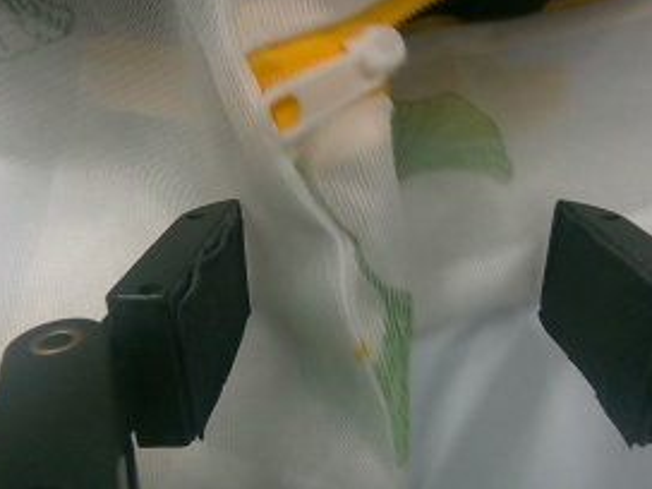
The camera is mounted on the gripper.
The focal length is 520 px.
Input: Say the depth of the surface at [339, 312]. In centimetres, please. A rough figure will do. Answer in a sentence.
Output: The surface at [339, 312] is at a depth of 8 cm.
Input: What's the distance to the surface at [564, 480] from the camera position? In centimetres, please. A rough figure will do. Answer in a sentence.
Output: Looking through the camera, the surface at [564, 480] is about 9 cm away.
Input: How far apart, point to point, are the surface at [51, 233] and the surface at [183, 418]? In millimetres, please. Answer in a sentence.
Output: distance from the surface at [51, 233] to the surface at [183, 418] is roughly 62 mm
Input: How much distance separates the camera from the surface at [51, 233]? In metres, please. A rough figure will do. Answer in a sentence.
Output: Measured from the camera, the surface at [51, 233] is 0.11 m away.
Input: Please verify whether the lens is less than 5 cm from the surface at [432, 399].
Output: no
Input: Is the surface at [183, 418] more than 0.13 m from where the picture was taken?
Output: no
